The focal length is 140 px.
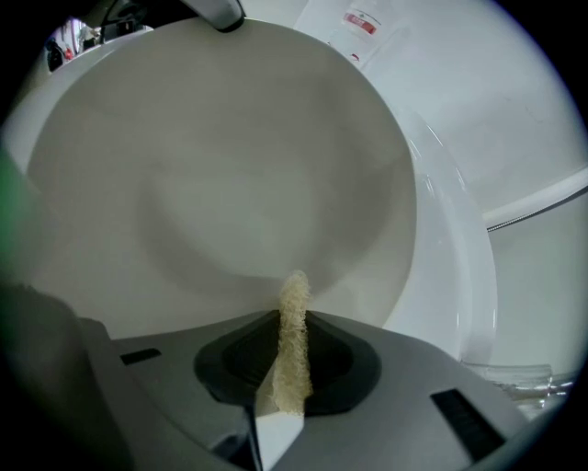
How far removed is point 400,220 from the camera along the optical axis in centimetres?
10.6

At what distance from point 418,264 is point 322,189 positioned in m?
0.112

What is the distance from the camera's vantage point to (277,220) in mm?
130

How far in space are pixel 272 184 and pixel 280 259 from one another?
7.2 cm

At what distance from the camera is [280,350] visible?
0.093 m

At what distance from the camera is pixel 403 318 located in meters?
0.093

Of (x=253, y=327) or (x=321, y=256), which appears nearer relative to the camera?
(x=253, y=327)

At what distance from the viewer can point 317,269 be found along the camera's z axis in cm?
13.4

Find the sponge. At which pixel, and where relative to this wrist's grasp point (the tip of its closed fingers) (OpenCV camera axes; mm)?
(294,340), offset (9, 22, -16)

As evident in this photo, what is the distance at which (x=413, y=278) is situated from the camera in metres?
0.095

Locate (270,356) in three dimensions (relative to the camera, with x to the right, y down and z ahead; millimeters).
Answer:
(-15, 85, 83)

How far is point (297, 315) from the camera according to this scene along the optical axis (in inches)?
3.84

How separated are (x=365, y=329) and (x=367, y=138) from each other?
0.502 feet

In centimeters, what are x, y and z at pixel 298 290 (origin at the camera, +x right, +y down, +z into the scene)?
(0.5, 4.0, 10.7)

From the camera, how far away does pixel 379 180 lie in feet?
0.372

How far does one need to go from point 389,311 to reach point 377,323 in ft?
0.049

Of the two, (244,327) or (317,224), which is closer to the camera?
(244,327)
